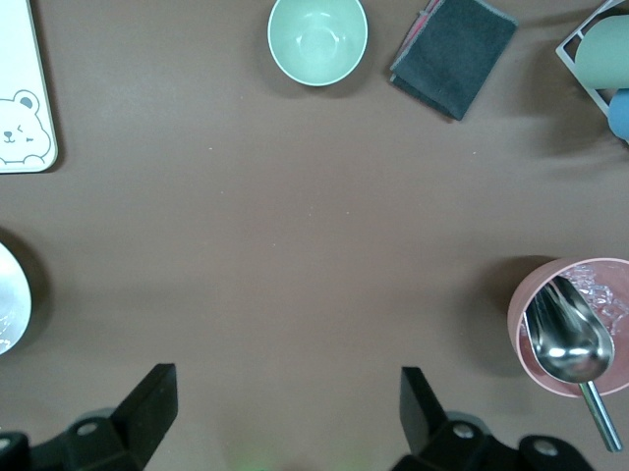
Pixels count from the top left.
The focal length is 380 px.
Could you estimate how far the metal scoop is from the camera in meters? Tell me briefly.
The depth is 0.498 metres.

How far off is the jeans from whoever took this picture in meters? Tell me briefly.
The camera can't see the jeans from here.

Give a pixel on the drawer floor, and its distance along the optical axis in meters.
No drawer floor in view, so I can't say.

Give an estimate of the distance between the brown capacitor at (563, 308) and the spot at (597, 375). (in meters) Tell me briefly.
No brown capacitor in view, so I can't say.

